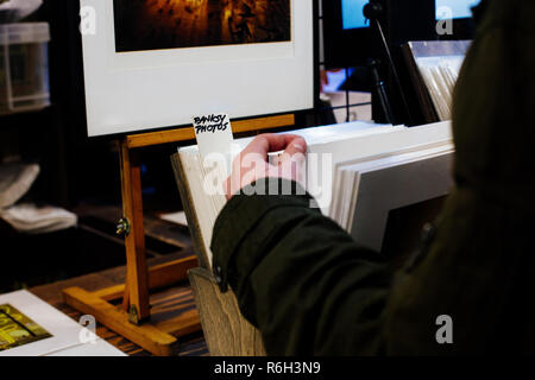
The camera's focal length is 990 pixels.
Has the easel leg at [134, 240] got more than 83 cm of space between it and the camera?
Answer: Yes.
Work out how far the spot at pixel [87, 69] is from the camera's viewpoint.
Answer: 135 cm.
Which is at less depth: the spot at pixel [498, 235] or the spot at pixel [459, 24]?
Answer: The spot at pixel [498, 235].
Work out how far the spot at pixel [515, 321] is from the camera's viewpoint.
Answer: 74 cm.
